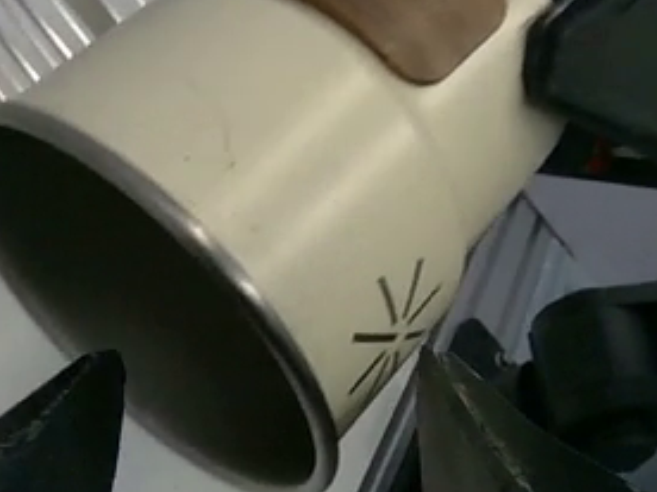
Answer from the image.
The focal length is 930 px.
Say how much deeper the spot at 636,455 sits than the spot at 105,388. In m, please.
Roughly 0.318 m farther from the camera.
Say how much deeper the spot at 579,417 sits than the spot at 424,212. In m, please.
Roughly 0.315 m farther from the camera.
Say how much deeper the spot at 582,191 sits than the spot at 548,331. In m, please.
Roughly 0.292 m farther from the camera.
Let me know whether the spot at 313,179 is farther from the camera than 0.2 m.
no
